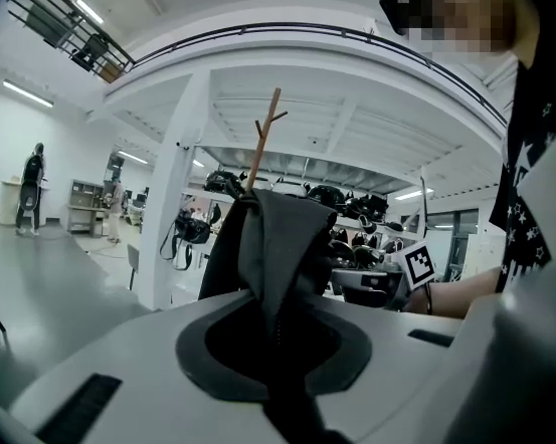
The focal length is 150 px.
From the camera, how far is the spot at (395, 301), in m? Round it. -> around 0.21 m
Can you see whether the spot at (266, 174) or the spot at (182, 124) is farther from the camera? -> the spot at (266, 174)
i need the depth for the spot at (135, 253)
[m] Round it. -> around 1.17 m
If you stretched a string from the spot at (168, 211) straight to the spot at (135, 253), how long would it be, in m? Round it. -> around 0.72 m
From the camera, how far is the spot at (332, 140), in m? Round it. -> around 2.13 m
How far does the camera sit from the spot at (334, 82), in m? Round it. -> around 1.22 m
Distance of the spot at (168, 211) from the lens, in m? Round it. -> around 1.05 m
